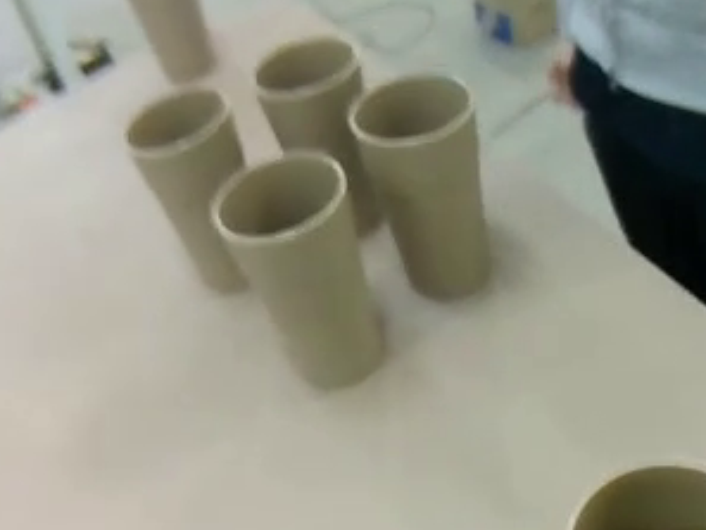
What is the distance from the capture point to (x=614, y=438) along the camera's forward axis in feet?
1.795

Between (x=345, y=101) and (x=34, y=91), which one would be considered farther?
(x=34, y=91)

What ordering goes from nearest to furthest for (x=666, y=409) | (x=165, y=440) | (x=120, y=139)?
(x=666, y=409)
(x=165, y=440)
(x=120, y=139)

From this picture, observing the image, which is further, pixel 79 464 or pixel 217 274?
pixel 217 274

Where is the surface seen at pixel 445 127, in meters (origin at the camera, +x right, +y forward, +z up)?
(0.067, 0.625, 0.102)

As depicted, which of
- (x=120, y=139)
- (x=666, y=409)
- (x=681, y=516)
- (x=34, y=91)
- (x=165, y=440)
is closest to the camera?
(x=681, y=516)

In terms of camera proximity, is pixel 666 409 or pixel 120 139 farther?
pixel 120 139

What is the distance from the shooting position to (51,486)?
0.639 metres

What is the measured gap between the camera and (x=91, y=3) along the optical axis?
12.414ft

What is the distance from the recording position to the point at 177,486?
0.608m

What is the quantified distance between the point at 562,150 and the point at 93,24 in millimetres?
2296

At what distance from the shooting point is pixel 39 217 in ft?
2.998

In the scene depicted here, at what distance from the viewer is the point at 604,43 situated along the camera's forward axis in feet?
2.631

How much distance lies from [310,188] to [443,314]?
0.503 feet

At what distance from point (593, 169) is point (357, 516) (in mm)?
1756

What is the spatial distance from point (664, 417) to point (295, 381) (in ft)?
0.908

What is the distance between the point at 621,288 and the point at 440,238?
0.148m

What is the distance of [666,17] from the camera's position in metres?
0.713

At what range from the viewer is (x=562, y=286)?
65.8 centimetres

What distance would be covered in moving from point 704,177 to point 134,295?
0.567 meters

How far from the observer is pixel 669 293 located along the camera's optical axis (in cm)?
62.6

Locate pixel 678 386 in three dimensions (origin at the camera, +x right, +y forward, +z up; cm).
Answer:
(22.8, 56.5, -8.3)

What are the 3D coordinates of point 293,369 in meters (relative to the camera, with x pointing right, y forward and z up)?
(-0.047, 0.662, -0.080)
